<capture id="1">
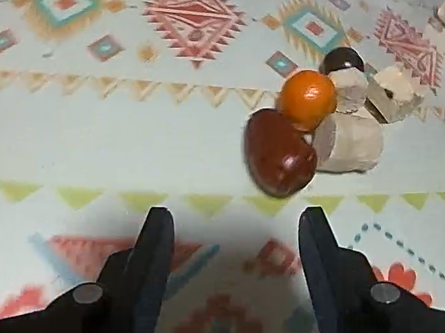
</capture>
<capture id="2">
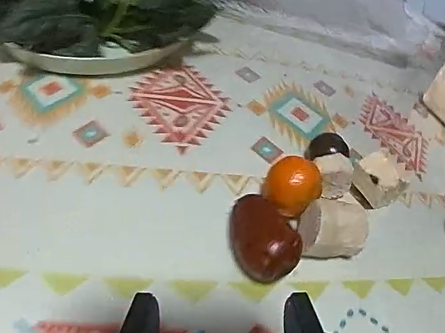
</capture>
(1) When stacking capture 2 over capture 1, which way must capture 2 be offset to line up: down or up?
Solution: up
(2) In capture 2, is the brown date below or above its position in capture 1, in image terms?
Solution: below
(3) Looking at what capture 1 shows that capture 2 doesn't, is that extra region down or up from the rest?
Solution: down
